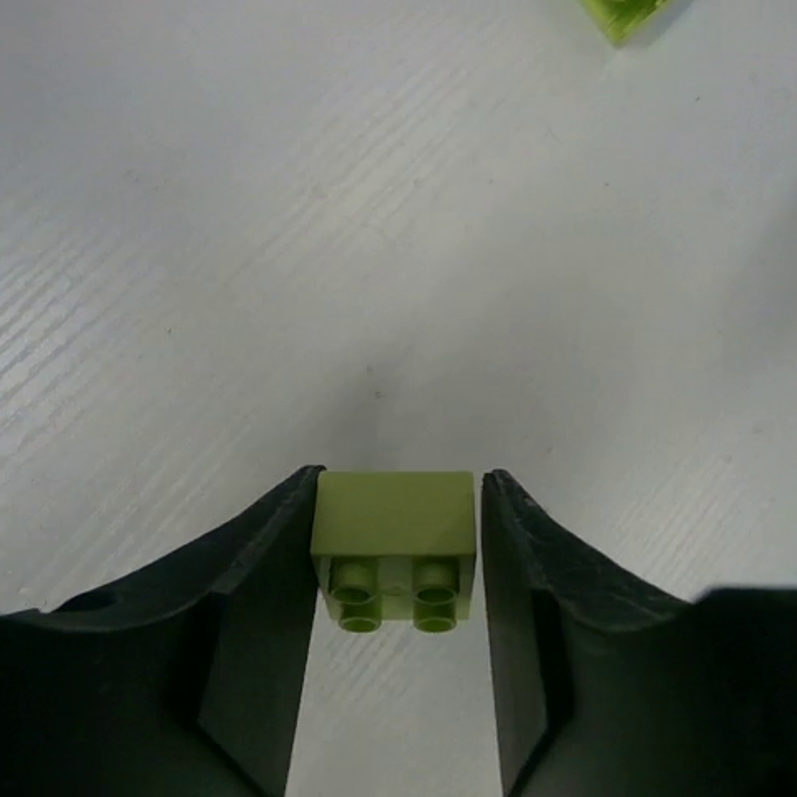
Question: Work out how far the yellow-green lego at [392, 535] is from the camera's viewpoint.
Answer: 126 mm

